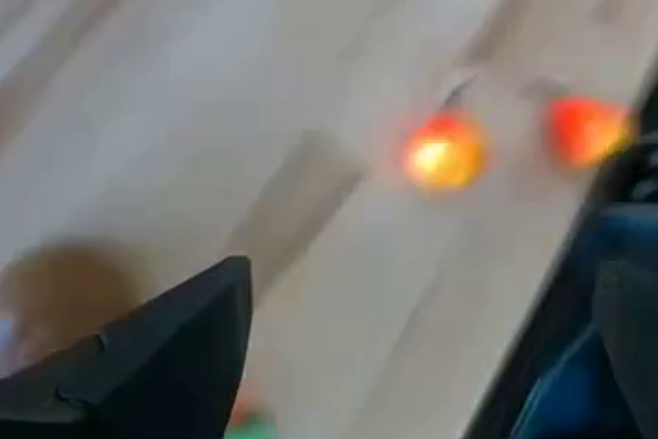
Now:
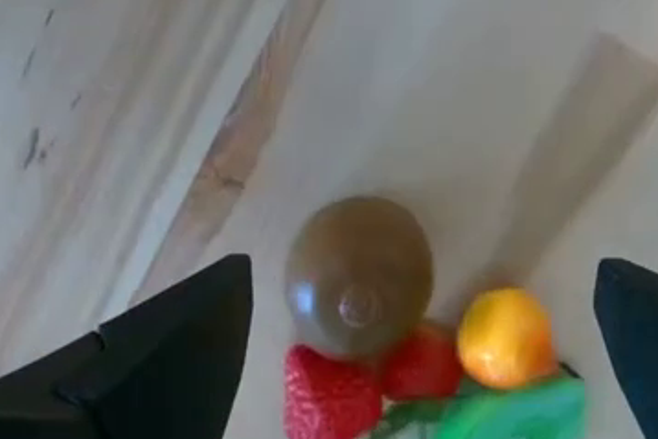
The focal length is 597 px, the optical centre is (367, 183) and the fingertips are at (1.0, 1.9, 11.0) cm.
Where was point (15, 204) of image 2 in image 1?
out of view
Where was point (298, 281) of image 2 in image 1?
out of view
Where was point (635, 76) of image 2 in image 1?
[331, 170]
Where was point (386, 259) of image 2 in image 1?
[87, 310]
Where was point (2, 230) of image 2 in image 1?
out of view
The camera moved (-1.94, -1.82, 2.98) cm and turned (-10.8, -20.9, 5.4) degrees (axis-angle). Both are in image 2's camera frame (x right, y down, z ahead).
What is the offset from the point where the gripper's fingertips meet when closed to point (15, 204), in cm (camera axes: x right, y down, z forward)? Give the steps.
In image 1: out of view, so can't triangulate
Depth by eye ≈ 19.5 cm
Right of the camera = (x - centre x) × depth / focal length = (15 - 367) × 19.5 / 597 = -11.5 cm
Down from the camera = (y - centre y) × depth / focal length = (204 - 183) × 19.5 / 597 = 0.7 cm
Offset = (right, down, depth) - fingertips = (-11.5, 0.7, 19.5) - (1.0, 1.9, 11.0) = (-12.5, -1.2, 8.5) cm
Would the fingertips close on that exact spot? no
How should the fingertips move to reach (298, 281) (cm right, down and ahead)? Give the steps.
In image 1: out of view, so can't triangulate
Depth by eye ≈ 18.2 cm
Right of the camera = (x - centre x) × depth / focal length = (298 - 367) × 18.2 / 597 = -2.1 cm
Down from the camera = (y - centre y) × depth / focal length = (281 - 183) × 18.2 / 597 = 3.0 cm
Offset = (right, down, depth) - fingertips = (-2.1, 3.0, 18.2) - (1.0, 1.9, 11.0) = (-3.1, 1.1, 7.2) cm
Would the fingertips close on that exact spot? no
